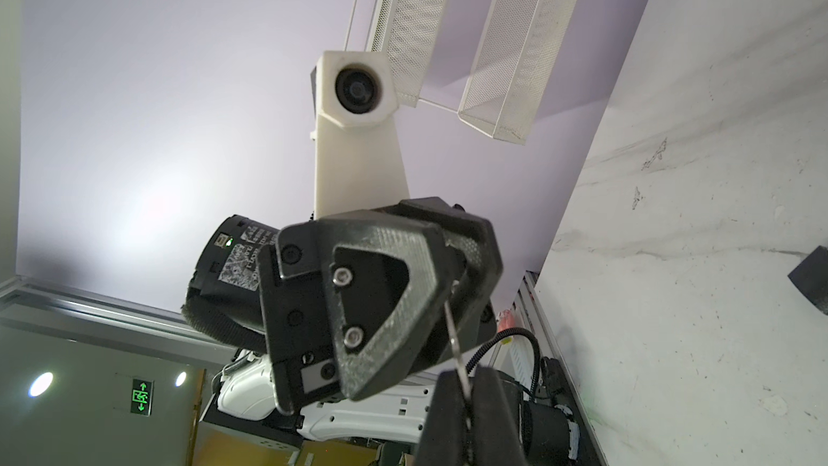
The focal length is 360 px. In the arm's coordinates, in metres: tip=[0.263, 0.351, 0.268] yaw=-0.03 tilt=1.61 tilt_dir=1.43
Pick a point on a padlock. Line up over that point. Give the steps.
Padlock: pixel (824, 277)
Spot straight below the gripper: right of the image
Error right in the image ≈ 0.029 m (measured in the arm's xy plane; from this camera angle, the point appears left of the landing spot)
Error up in the image ≈ 0.122 m
Image right, in the arm's axes = (cos(yaw), sin(yaw)) = (cos(-0.03), sin(-0.03)) = (1.000, -0.030)
Image up, in the arm's axes = (-sin(yaw), cos(yaw)) = (0.030, 1.000)
Move = error right · image right + error up · image up = 0.029 · (1.000, -0.030) + 0.122 · (0.030, 1.000) = (0.033, 0.121) m
New position = tip + move = (0.263, 0.351) + (0.033, 0.121) = (0.296, 0.472) m
Distance to move = √(0.033² + 0.121²) = 0.125 m
Lined up before the move (within 0.02 m)? 0.125 ≥ 0.02, so no
